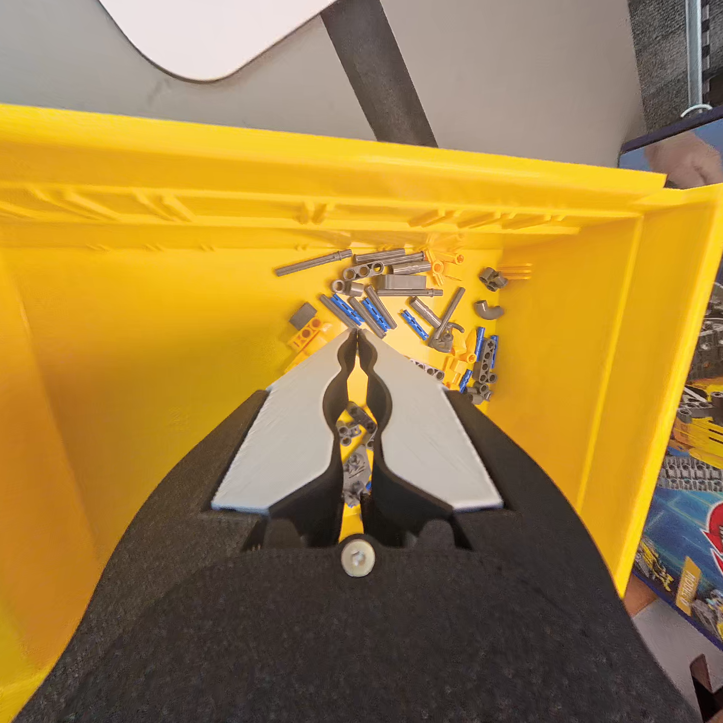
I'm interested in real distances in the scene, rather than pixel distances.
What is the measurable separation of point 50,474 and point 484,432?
204mm

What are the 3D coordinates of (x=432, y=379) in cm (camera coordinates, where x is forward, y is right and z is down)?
(10.0, 2.3, 0.6)

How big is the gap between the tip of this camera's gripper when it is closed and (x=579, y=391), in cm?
12.0

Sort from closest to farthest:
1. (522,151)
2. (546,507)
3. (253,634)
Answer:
1. (253,634)
2. (546,507)
3. (522,151)

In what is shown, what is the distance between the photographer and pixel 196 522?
0.198 ft

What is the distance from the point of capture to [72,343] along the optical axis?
0.149m

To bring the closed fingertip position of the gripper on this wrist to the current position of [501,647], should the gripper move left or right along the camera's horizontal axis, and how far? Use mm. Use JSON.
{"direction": "right", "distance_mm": 19}

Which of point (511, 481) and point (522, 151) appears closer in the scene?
point (511, 481)

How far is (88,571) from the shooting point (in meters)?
0.170

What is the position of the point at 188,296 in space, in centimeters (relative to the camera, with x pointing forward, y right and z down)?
(15.7, -9.0, -3.4)

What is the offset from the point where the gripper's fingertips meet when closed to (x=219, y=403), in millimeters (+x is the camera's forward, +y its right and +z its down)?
(22, -82, 39)

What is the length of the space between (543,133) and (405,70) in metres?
0.096

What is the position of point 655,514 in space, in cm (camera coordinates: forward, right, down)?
(21.9, 21.2, 11.0)

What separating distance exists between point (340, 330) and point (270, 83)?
0.125m

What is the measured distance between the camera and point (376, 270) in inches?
6.93

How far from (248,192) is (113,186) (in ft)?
0.110

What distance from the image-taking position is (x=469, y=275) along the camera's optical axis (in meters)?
0.196

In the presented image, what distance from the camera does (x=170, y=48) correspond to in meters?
0.131

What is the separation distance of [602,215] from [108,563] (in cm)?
18.5

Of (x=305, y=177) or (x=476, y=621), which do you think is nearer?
(x=476, y=621)

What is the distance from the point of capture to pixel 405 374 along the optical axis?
103 millimetres

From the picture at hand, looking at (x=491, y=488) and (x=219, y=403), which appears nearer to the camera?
(x=491, y=488)

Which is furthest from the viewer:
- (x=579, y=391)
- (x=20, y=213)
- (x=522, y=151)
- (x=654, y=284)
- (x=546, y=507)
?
(x=522, y=151)

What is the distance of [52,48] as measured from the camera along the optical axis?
12.4 centimetres

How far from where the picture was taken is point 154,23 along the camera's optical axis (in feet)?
0.419

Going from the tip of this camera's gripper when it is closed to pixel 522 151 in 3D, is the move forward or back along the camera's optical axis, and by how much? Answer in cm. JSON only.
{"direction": "forward", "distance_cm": 3.6}

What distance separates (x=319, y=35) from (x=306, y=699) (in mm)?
229
